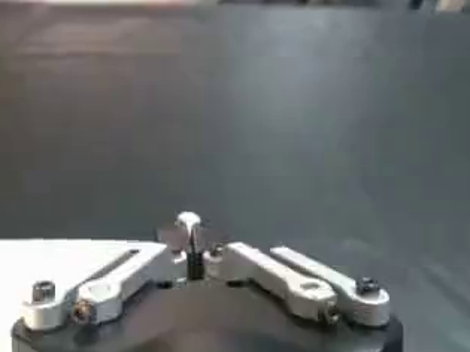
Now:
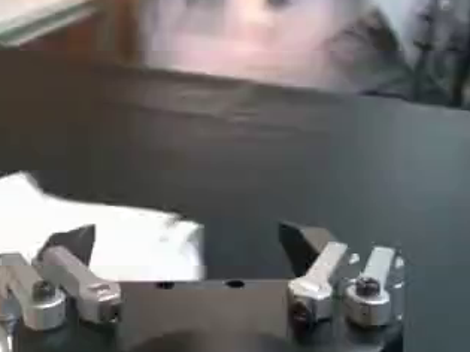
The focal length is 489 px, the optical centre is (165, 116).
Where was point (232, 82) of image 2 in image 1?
[22, 5]
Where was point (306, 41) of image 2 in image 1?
out of view
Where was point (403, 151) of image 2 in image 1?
[207, 61]
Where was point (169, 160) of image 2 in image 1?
out of view
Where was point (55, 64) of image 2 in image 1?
out of view
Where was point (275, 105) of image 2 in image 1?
[69, 26]
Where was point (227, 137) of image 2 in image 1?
[1, 75]
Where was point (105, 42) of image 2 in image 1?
out of view
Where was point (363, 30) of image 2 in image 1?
out of view
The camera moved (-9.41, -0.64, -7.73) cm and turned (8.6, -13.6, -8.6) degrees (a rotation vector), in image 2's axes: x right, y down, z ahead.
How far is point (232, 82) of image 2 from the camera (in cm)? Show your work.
In image 1: (22, 5)
Lens distortion: small
Without the rotation = (22, 5) rotated by (-8.6, 13.6, 8.6) degrees = (155, 72)
Disparity in x = 155 - 232 = -77 px
Pixels from centre = 155 - 165 = -10 px
Depth = (focal length * move right - pixels from centre * move ahead) / disparity = (489 * (-9.41) - (-10) * (-7.73)) / (-77) = (-4601.49 - 77.3) / (-77) = -4678.79 / (-77) = 60.8 cm
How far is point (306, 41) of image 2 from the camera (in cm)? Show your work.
In image 1: out of view, so can't triangulate
Depth ~ 362.5 cm
